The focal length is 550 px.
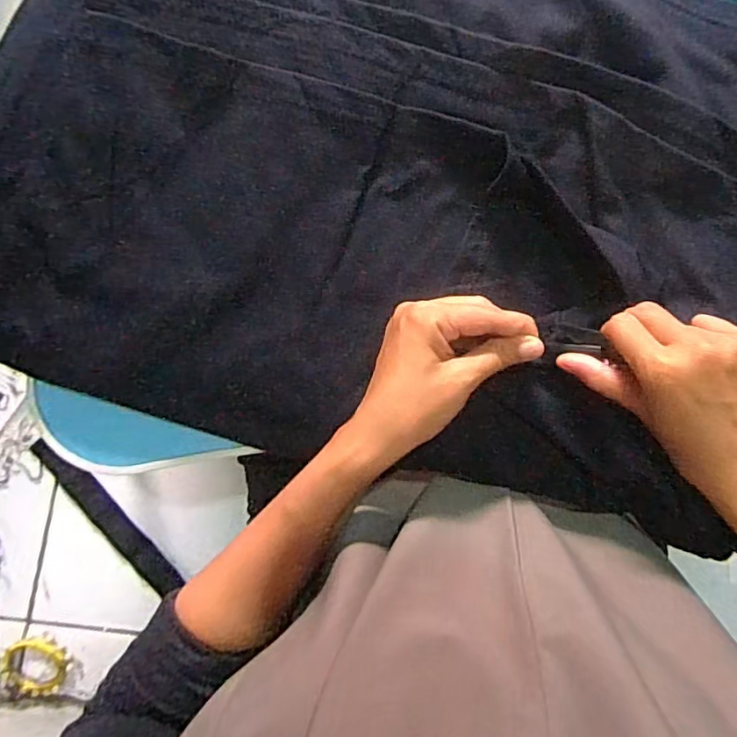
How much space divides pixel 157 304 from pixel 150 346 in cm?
2.9

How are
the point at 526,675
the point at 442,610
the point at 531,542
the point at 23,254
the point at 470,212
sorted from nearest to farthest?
1. the point at 526,675
2. the point at 442,610
3. the point at 531,542
4. the point at 470,212
5. the point at 23,254

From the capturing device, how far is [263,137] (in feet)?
1.213

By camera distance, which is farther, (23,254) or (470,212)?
(23,254)

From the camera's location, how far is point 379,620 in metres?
0.253

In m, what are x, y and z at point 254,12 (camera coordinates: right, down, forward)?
(-0.077, -0.246, 0.365)

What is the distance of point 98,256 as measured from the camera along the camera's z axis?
39.3 centimetres

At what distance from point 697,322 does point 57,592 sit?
0.688 meters

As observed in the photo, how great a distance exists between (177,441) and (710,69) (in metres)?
0.447

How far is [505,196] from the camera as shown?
1.123 feet

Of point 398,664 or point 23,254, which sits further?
point 23,254

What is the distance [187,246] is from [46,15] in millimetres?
174

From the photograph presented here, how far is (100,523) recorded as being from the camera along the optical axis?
0.677 metres

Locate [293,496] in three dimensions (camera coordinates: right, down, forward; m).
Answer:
(-0.037, 0.068, 0.337)

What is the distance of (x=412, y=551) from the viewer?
30.4cm

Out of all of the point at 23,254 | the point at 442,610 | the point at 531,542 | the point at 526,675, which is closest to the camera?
the point at 526,675

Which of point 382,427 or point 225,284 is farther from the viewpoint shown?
point 225,284

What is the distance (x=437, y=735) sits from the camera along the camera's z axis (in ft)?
0.694

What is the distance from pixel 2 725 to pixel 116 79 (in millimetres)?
618

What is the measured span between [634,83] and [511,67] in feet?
0.275

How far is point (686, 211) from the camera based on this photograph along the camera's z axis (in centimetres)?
31.7

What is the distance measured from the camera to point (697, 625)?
0.943 feet

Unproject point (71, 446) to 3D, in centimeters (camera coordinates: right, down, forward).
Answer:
(-19.0, 4.6, 42.4)
